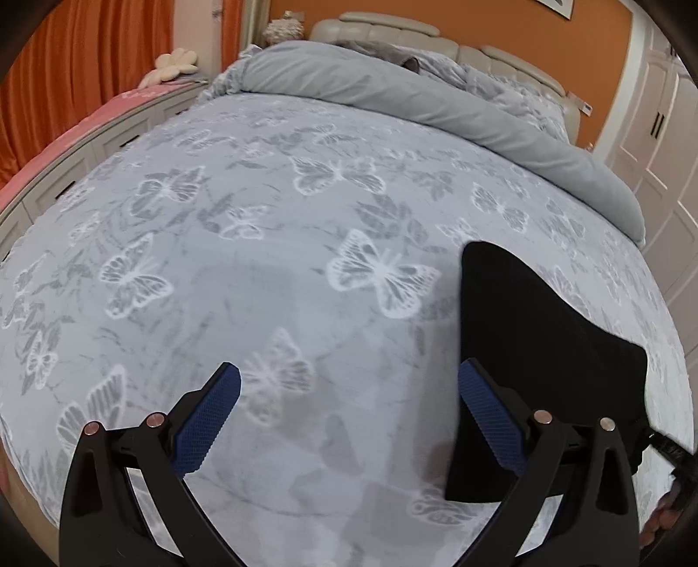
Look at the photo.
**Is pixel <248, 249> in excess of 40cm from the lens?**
No.

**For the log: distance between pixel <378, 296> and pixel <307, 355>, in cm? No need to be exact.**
I'd say 9cm.

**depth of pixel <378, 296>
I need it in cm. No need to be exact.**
Close to 26cm.

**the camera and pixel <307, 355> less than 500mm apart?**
Yes.

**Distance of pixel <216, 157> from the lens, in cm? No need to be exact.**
I'd say 40cm.

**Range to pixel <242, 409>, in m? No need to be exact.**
It's 0.17m away.

